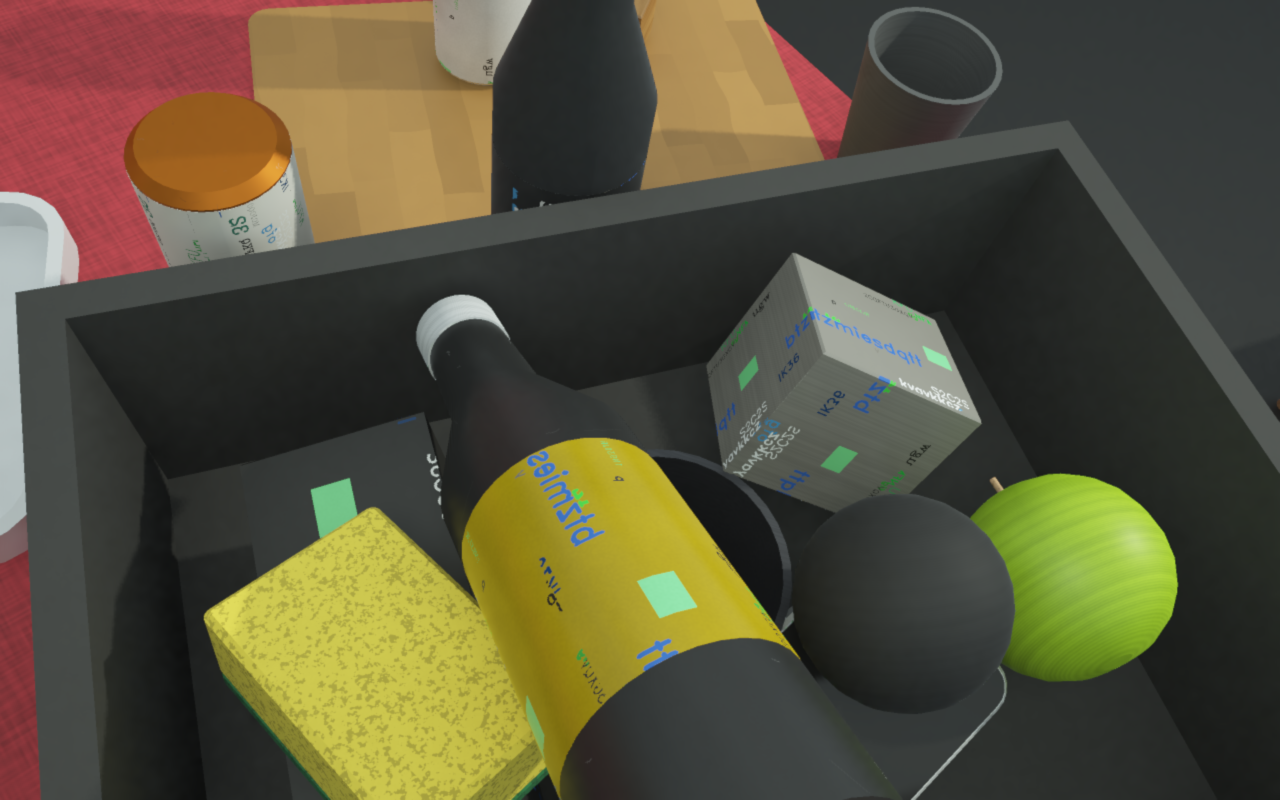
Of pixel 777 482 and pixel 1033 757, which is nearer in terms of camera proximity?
pixel 777 482

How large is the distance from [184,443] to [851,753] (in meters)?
0.302

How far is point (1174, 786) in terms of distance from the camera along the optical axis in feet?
1.317

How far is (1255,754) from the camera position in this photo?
0.378 m

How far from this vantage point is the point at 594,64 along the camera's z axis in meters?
0.325

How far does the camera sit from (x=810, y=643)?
0.975ft

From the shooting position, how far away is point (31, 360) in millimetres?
298

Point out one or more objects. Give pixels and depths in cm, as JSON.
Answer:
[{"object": "box", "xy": [835, 391], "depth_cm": 33.4}, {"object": "ball", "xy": [903, 603], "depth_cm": 27.6}]

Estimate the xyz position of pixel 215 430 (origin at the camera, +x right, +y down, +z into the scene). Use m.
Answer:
(-0.166, 0.012, 0.387)

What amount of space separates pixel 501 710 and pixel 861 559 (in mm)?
109

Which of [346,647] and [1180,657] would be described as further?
[1180,657]

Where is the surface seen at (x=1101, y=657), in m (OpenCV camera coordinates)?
(0.150, 0.084, 0.323)

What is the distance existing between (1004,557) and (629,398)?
18.8cm

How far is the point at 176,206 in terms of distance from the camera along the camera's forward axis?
1.047 ft

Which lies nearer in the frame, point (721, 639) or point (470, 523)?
point (721, 639)

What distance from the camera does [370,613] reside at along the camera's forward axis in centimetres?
26.8

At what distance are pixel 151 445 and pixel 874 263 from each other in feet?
1.015

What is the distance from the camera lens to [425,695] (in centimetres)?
25.4
